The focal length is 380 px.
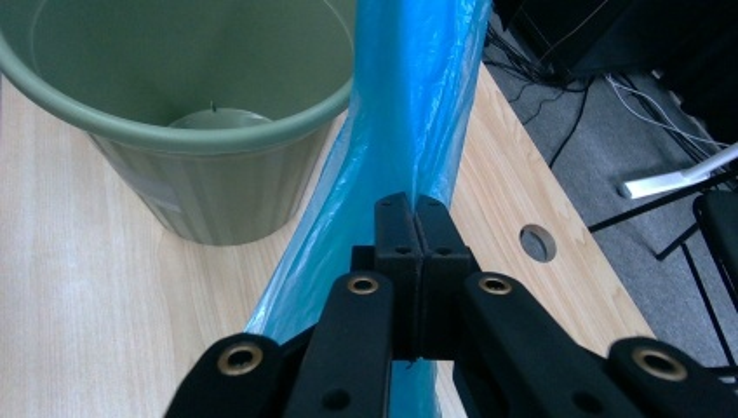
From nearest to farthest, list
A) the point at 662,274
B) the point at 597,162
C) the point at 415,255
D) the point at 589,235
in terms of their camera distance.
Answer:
the point at 415,255, the point at 589,235, the point at 662,274, the point at 597,162

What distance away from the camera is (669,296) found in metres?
1.26

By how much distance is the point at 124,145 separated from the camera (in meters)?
0.20

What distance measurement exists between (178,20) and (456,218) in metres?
0.34

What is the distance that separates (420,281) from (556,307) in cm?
40.0

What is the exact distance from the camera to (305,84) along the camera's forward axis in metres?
0.35

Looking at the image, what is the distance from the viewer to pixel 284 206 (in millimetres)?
330

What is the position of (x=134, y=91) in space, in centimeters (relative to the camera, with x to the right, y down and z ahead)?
(-20.8, -10.4, 33.4)

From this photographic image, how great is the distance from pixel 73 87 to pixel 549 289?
470mm

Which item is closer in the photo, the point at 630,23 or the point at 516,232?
the point at 516,232

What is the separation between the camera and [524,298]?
0.07m

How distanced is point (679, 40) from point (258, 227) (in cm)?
217.0

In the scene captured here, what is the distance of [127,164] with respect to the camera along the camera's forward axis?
0.22m

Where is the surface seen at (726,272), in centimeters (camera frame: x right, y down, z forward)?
(76.2, 13.6, 80.0)

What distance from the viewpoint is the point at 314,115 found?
0.20 meters

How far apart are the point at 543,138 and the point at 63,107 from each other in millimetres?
1565

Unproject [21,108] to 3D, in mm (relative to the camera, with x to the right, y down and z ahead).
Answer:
(-343, -99, 373)

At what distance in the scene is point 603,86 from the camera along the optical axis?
1752mm

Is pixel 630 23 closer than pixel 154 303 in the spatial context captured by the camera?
No

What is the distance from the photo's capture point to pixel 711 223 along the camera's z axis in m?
0.84

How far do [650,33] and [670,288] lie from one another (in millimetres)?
1022

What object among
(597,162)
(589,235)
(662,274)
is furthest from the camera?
(597,162)

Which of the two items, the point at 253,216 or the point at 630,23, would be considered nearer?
the point at 253,216
